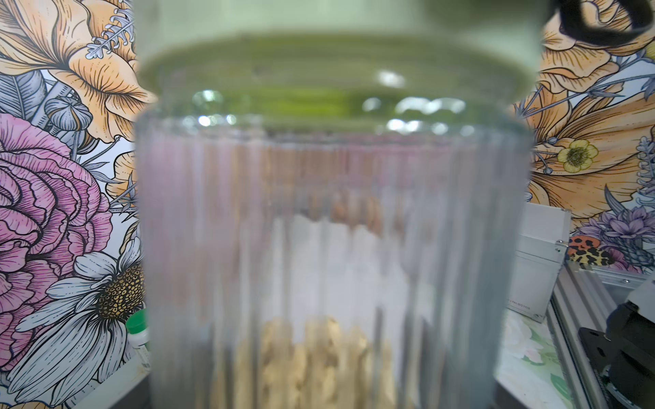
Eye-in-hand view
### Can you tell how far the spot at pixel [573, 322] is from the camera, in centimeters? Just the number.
42.2

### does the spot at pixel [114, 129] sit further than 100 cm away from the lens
no

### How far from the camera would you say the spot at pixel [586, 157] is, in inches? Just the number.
19.5

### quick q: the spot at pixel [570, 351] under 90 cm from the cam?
yes

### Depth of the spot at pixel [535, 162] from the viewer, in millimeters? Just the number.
532

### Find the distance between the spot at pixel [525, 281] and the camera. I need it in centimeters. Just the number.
43.5

